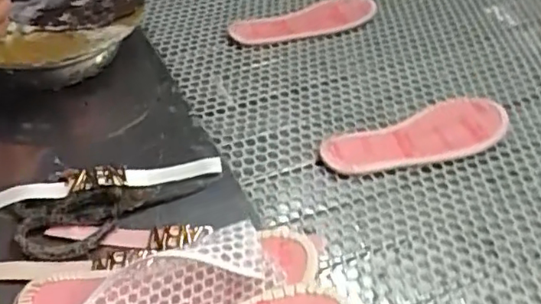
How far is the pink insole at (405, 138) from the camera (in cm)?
68.3
